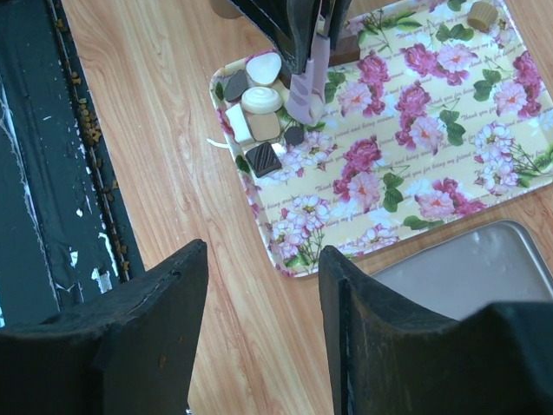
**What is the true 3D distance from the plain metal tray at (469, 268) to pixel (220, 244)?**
About 23.2 cm apart.

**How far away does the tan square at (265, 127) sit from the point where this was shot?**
About 35.2 cm.

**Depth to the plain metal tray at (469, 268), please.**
That's 34.1 cm.

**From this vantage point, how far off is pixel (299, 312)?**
The depth is 34.6 cm.

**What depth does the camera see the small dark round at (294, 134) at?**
Close to 35.2 cm.

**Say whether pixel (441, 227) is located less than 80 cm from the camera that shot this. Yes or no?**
Yes

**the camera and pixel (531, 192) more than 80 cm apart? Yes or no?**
No

